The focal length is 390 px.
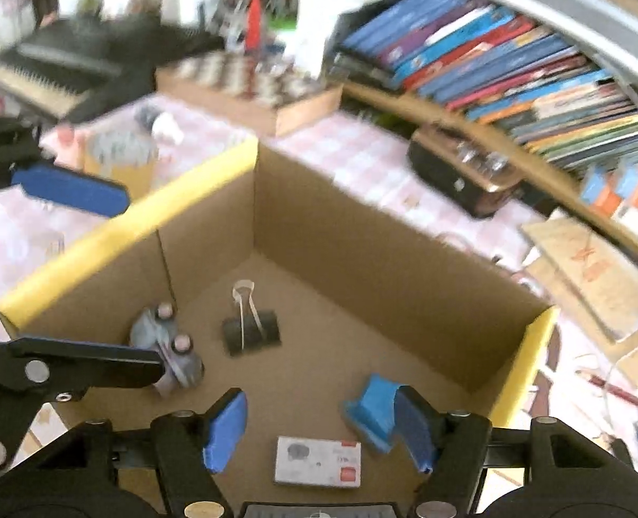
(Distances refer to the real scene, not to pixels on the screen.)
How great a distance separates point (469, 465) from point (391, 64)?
2.040ft

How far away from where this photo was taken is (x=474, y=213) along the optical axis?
42.8 cm

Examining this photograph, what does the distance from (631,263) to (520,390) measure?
41.9 centimetres

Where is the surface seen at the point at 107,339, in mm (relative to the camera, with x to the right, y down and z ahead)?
(-146, 53, 241)

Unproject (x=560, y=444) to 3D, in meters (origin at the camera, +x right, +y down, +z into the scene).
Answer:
(0.055, 0.040, 0.069)

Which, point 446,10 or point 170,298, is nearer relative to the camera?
point 170,298

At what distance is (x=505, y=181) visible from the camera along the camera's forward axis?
0.413 metres

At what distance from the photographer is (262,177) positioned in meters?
0.294

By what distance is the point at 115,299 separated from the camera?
0.233 meters

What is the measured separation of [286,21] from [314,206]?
551 mm

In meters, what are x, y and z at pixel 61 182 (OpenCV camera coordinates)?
(-0.113, -0.037, 0.146)

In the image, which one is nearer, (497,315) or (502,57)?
(497,315)

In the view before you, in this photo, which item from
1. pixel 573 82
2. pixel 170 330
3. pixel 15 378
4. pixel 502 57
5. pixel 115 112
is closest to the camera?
pixel 15 378

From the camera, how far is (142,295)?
10.07 inches

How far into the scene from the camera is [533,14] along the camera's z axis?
38.5 centimetres

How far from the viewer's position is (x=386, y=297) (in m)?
0.280

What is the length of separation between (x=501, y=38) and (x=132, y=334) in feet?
1.849

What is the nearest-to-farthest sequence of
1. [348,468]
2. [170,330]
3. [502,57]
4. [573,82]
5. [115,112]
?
1. [348,468]
2. [170,330]
3. [573,82]
4. [502,57]
5. [115,112]

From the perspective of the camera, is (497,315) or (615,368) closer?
(497,315)

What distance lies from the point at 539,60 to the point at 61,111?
737mm

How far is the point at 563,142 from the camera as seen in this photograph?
47.2 centimetres

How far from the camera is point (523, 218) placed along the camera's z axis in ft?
1.487

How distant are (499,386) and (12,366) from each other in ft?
0.752
